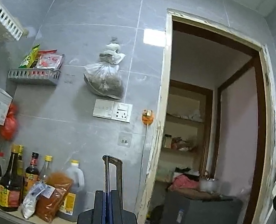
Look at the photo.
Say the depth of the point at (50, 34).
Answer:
Its depth is about 96.0 centimeters.
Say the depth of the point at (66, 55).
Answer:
Its depth is about 92.0 centimeters.
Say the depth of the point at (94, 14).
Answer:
Its depth is about 101.0 centimeters.
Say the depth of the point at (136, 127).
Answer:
Its depth is about 84.3 centimeters.
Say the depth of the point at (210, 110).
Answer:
Its depth is about 222.1 centimeters.
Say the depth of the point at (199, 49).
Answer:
Its depth is about 193.8 centimeters.
